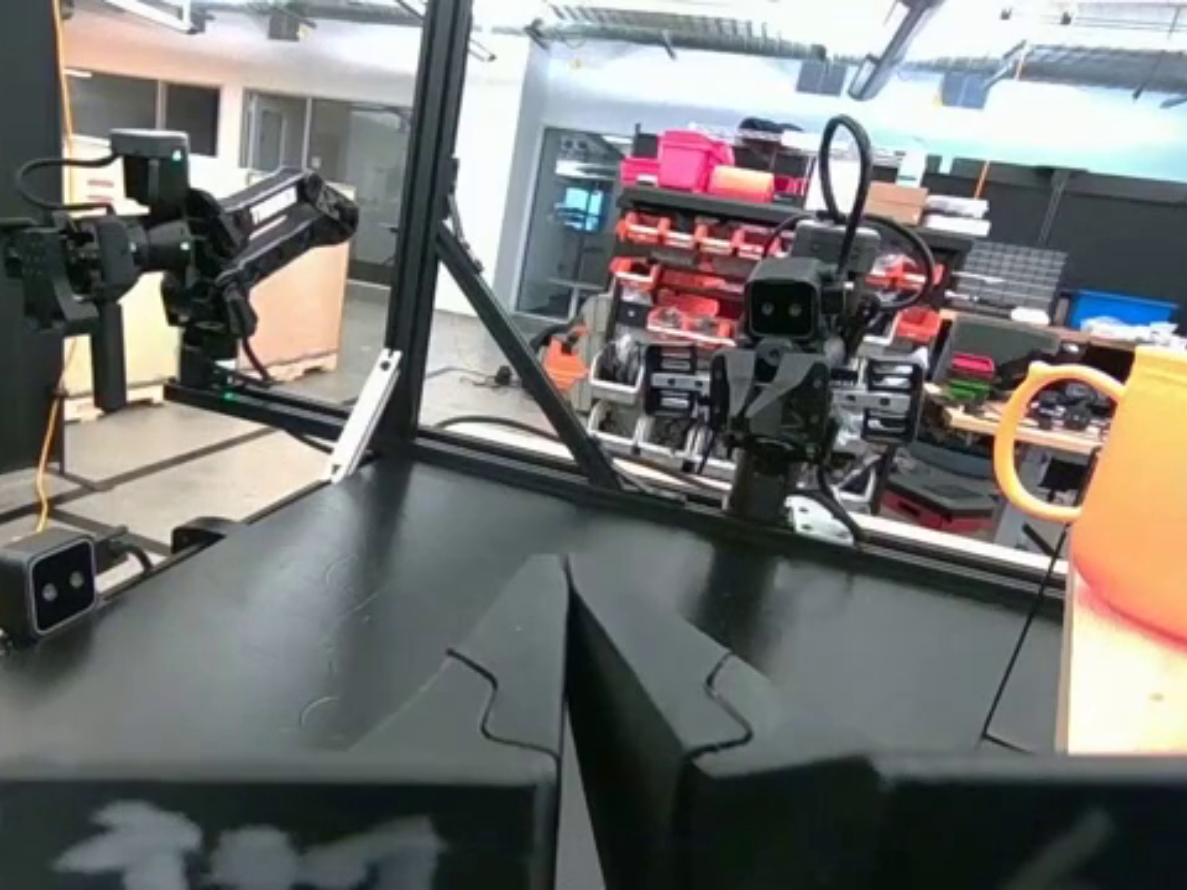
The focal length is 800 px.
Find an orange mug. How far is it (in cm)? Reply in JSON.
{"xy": [1161, 515], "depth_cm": 25.8}
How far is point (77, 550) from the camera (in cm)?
42.4
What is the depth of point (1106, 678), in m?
0.22
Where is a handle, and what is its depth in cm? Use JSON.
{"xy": [1047, 374], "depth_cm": 30.6}
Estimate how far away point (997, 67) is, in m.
3.50
